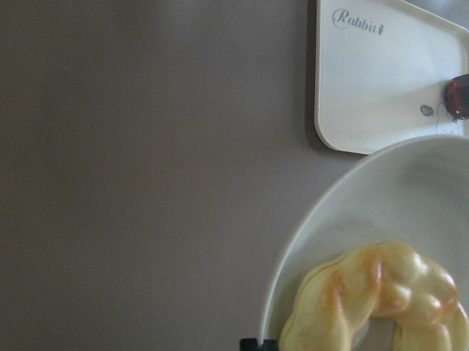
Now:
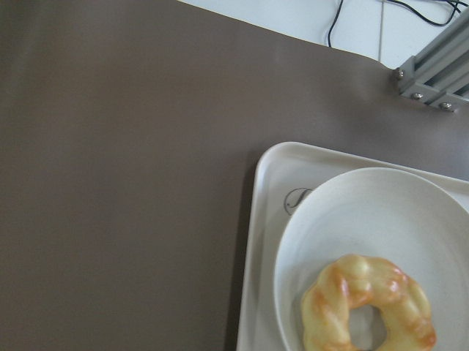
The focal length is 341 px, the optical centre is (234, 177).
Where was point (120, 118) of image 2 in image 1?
out of view
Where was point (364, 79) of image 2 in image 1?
out of view
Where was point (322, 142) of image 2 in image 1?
out of view
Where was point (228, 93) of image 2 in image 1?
out of view
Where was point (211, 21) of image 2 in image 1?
out of view
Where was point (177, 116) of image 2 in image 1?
out of view
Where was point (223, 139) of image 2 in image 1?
out of view
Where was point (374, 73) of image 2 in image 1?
out of view
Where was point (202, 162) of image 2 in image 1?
out of view
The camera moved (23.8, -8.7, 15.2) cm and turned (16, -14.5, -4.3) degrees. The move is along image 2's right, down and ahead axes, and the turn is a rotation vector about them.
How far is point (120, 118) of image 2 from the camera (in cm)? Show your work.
In image 1: out of view, so can't triangulate
Depth ≈ 26.8 cm
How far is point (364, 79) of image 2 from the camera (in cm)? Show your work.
In image 1: out of view, so can't triangulate
Depth ≈ 33.1 cm
